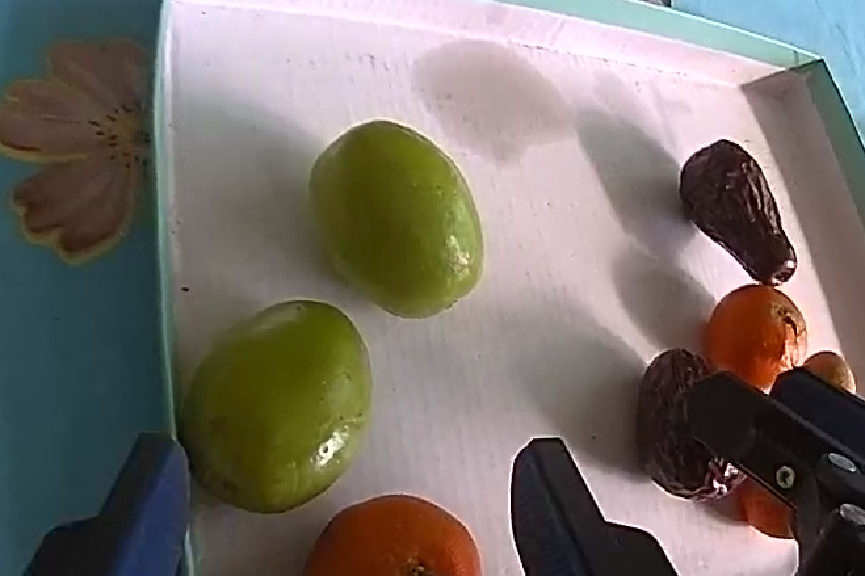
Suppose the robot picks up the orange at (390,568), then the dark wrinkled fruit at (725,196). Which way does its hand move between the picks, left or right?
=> right
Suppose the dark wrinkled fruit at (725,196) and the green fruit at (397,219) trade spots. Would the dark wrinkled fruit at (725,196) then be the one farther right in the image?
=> no
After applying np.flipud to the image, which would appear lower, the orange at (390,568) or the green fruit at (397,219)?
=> the green fruit
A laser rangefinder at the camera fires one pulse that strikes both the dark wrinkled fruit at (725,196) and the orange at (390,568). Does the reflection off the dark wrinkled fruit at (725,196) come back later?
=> yes
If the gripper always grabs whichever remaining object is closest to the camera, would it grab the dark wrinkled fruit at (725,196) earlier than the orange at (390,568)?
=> no
